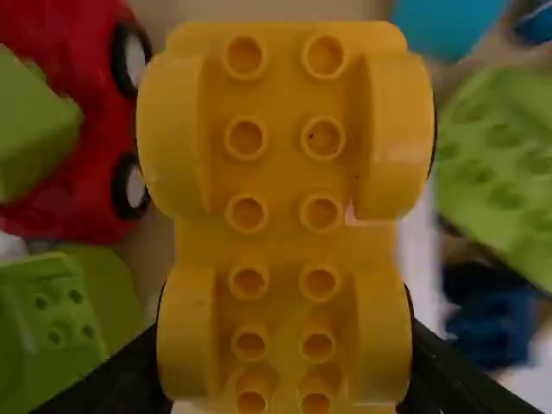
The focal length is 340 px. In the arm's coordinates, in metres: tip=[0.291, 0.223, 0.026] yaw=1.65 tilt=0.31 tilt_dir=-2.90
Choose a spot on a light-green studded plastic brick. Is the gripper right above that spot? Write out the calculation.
Light-green studded plastic brick: pixel (510, 172)
Going straight down, the gripper lands at: (285, 332)
Gap right in the image: about 0.077 m
Gap up in the image: about 0.043 m
Image right, in the arm's axes = (cos(yaw), sin(yaw)) = (cos(1.65), sin(1.65)) = (-0.079, 0.997)
Image up, in the arm's axes = (-sin(yaw), cos(yaw)) = (-0.997, -0.079)
Move = gap right * image right + gap up * image up = 0.077 * (-0.079, 0.997) + 0.043 * (-0.997, -0.079) = (-0.049, 0.073) m
Target = tip + move = (0.291, 0.223) + (-0.049, 0.073) = (0.242, 0.296) m
Distance to move = sqrt((-0.049)^2 + 0.073^2) = 0.088 m
Lined up (within 0.02 m)? 0.088 >= 0.02, so no
